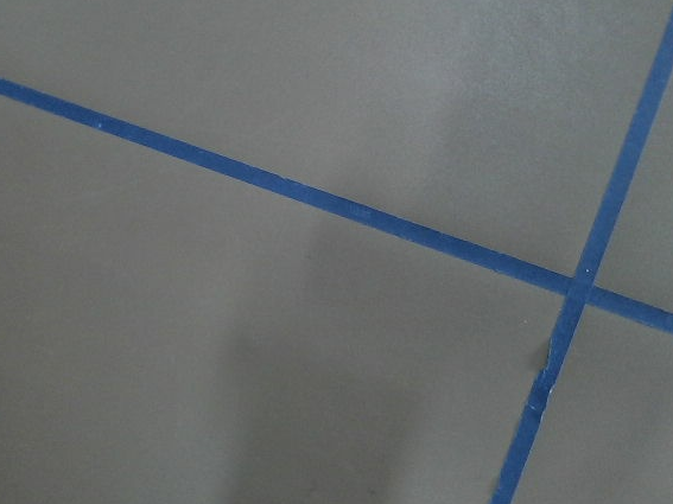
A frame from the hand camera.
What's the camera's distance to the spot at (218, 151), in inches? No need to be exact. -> 13
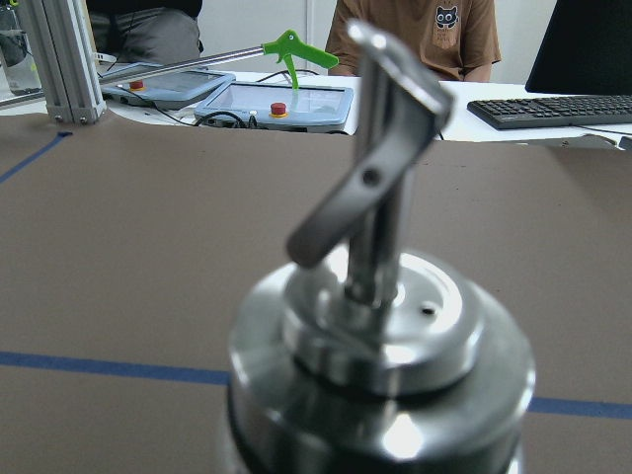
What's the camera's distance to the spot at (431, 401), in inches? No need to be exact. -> 5
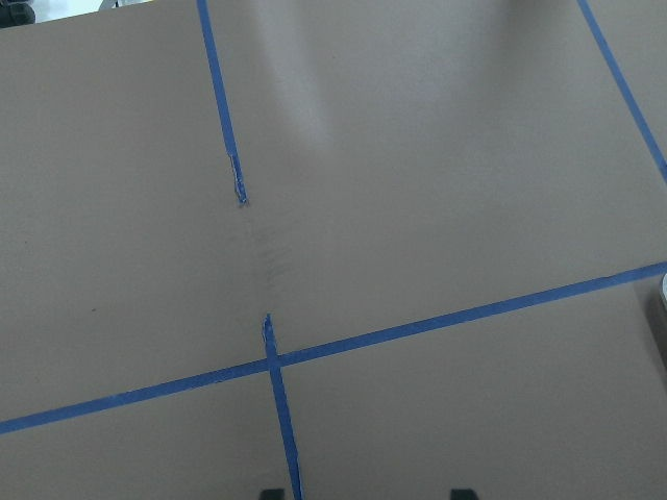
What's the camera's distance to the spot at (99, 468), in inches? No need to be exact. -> 15
